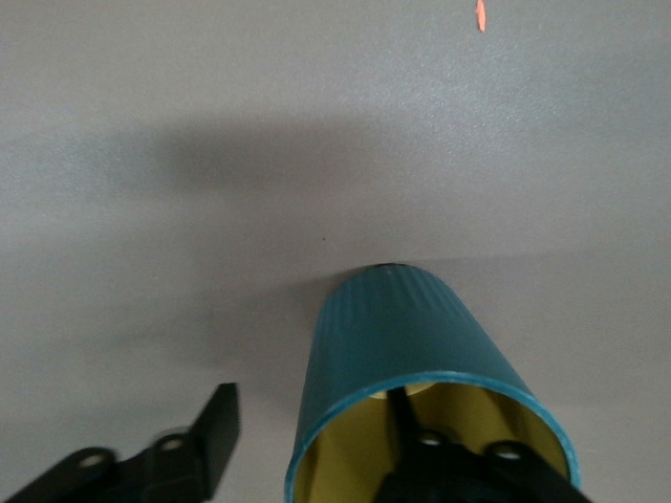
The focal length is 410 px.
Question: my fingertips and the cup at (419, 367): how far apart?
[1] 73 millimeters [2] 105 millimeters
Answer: 1

